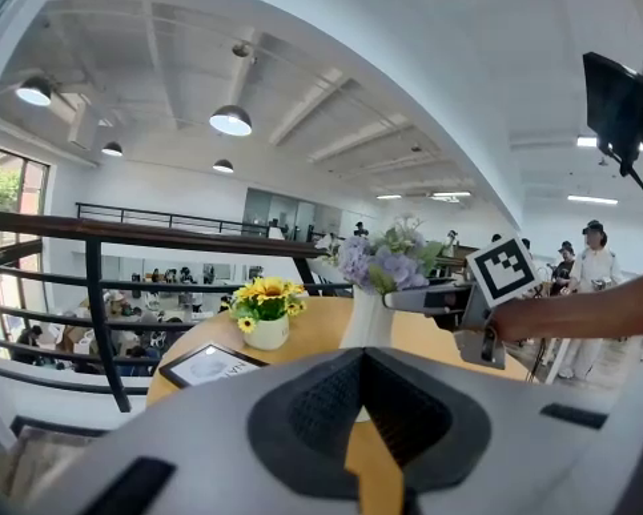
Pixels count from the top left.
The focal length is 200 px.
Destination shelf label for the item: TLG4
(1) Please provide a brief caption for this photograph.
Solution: Gripper facing flowers on a wooden table
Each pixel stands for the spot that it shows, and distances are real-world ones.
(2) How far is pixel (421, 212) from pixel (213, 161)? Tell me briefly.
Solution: Estimated: 20.1 ft.
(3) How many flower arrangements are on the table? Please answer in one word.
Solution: Two
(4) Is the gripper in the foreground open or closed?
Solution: The gripper appears to be closed, with its fingertips meeting.
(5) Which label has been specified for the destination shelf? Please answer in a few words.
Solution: Shelf TLG4
